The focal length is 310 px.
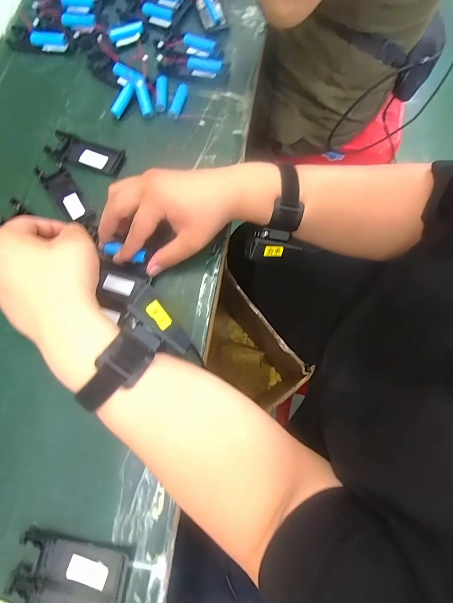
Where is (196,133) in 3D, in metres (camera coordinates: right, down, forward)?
(-0.042, -0.231, 0.429)

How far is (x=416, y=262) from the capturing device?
0.310 meters

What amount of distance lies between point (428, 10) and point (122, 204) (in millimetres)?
590

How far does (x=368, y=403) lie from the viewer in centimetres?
27.5

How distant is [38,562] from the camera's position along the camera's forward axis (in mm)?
282

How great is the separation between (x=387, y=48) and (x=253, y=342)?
77.8 centimetres

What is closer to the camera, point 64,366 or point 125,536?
point 64,366

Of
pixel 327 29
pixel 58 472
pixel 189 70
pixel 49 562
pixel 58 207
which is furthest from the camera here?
pixel 327 29

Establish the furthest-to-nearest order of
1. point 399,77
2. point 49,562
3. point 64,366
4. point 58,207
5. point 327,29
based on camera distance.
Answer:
1. point 399,77
2. point 327,29
3. point 58,207
4. point 49,562
5. point 64,366

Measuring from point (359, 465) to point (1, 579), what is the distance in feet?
1.095

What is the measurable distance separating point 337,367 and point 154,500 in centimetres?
24.2

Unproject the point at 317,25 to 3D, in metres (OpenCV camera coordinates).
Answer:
(0.157, -0.477, 0.537)

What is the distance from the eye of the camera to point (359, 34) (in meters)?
0.517

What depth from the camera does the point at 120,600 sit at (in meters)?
0.275

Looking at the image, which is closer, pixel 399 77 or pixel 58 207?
pixel 58 207

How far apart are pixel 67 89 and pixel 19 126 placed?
8.8cm

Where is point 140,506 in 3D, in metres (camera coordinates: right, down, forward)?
(-0.083, 0.198, 0.301)

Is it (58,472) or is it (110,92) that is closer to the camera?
(58,472)

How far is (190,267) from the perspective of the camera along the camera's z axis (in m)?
0.375

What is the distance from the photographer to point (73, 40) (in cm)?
46.6

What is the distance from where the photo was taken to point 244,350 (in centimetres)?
101.6

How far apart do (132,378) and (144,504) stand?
0.149 meters

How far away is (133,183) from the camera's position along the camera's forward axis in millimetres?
336
